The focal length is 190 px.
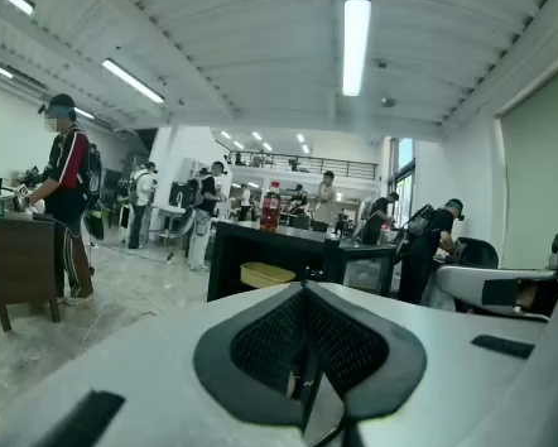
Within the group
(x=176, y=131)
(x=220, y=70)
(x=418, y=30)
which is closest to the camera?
(x=418, y=30)

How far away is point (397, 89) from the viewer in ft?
5.908

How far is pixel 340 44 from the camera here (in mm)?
1348

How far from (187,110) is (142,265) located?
3.104 metres

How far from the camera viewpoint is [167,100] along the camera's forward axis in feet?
9.794

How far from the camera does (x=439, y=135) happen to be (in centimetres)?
228.6

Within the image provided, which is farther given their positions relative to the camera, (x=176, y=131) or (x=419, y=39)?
(x=176, y=131)

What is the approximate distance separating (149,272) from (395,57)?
13.193ft

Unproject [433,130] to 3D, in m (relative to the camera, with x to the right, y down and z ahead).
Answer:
(2.545, -1.433, 2.306)

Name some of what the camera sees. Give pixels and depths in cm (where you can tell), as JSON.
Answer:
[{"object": "red bottle", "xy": [269, 208], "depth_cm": 61.1}, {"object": "yellow container", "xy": [264, 275]}]

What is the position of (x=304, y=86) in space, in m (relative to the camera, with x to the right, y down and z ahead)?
(0.338, -1.879, 2.183)

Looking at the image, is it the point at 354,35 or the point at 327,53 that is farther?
the point at 327,53

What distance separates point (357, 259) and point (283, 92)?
2806 millimetres

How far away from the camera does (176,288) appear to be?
7.244 feet

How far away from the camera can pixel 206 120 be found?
3.402 m

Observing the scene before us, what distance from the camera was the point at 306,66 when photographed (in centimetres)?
177.5

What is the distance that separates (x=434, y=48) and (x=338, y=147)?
3721 mm

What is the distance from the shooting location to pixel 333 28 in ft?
3.790
